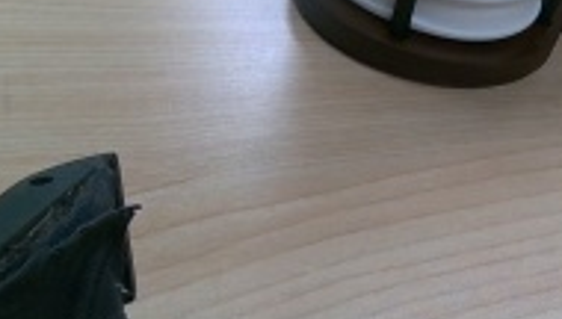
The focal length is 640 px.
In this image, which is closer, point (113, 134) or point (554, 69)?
point (113, 134)

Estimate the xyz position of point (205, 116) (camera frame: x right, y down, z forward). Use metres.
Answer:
(-0.021, -0.013, 0.195)

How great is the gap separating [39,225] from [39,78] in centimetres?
13.5

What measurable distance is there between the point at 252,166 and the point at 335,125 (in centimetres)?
3.2

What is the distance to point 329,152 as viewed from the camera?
0.622 feet

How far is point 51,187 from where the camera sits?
0.270 feet

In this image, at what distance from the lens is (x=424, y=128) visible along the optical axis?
0.20 m

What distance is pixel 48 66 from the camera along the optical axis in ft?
0.67

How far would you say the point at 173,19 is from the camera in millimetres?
230

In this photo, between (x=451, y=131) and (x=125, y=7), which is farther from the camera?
(x=125, y=7)

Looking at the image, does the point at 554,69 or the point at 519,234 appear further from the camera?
the point at 554,69

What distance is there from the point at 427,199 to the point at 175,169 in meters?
0.07

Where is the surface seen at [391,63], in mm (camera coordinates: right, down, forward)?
(38, -33, 217)

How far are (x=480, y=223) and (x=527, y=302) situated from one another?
1.07 inches

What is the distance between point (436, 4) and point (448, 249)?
85 mm

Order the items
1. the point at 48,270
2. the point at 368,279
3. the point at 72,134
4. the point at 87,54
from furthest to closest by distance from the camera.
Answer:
1. the point at 87,54
2. the point at 72,134
3. the point at 368,279
4. the point at 48,270

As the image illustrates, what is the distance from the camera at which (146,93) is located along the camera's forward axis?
200mm

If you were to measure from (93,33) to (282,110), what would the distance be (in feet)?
0.22

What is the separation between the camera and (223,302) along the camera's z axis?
15.0cm

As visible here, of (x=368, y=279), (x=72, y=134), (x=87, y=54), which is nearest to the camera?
(x=368, y=279)

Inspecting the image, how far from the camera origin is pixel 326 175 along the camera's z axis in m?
0.18

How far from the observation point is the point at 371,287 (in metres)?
0.16

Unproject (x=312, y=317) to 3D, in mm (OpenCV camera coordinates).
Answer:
(8, 37, 150)
